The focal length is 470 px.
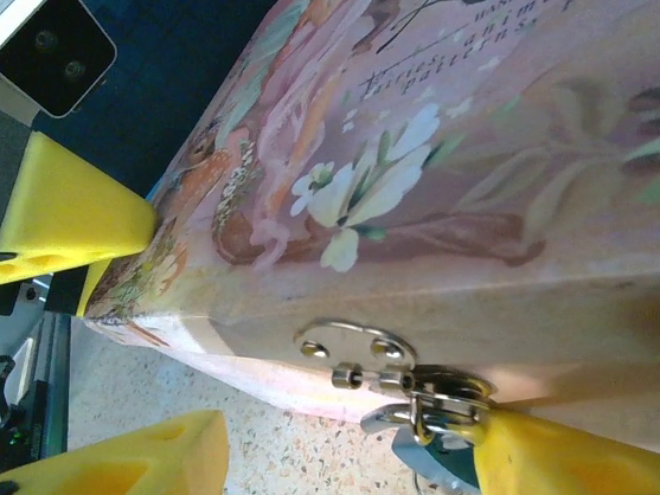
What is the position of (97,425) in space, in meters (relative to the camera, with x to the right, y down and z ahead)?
(-0.160, 0.123, 0.318)

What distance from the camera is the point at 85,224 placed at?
0.132 meters

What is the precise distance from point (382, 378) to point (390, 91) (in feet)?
0.174

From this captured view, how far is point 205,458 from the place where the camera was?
81 millimetres

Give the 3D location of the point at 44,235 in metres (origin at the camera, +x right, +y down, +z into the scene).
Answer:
(-0.076, -0.003, 0.125)

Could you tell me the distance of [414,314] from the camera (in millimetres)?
58

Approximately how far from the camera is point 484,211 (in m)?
0.052

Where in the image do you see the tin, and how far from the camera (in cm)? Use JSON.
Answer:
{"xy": [495, 149], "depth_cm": 5.6}

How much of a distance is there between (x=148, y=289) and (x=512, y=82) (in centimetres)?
9.8

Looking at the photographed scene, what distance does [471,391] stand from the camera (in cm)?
7.4

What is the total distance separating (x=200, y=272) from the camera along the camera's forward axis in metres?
0.101

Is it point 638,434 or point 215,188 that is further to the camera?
point 215,188

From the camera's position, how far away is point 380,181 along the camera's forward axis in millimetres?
73

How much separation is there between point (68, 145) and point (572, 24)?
26.49 inches

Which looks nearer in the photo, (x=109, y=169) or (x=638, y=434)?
(x=638, y=434)

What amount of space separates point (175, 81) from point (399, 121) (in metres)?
0.647

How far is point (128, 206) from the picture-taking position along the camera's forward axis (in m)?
0.142

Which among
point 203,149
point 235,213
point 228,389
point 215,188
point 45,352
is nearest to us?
point 235,213
